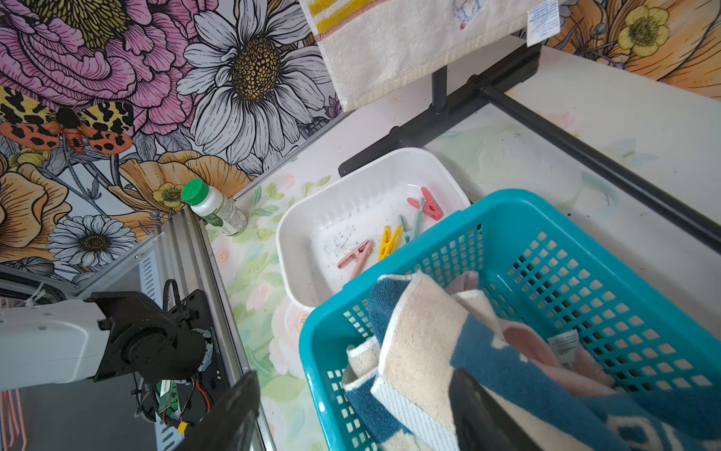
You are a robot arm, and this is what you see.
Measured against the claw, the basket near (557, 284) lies right.
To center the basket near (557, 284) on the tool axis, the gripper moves 19.1cm right and 5.7cm down.
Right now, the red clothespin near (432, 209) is 30.8cm from the gripper tips.
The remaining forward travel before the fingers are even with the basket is 13.3cm.
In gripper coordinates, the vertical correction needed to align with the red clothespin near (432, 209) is 4.5cm down.
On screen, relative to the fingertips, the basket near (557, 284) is higher.
